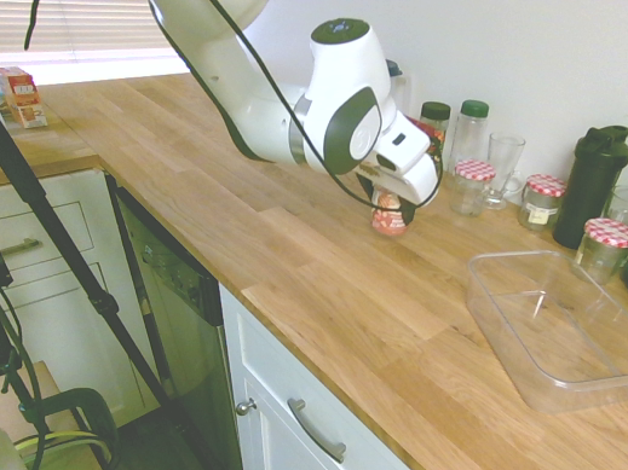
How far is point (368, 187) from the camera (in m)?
0.80
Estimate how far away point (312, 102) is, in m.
0.53
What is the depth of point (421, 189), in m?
0.67
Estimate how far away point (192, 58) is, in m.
0.47
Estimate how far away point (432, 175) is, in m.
0.68
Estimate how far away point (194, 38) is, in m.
0.41
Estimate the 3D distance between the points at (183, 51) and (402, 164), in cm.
28.6
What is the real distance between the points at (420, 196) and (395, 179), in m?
0.05
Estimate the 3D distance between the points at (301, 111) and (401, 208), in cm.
28.0
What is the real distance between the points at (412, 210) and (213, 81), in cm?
37.9
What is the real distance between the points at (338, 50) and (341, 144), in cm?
10.2
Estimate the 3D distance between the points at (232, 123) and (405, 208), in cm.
30.0
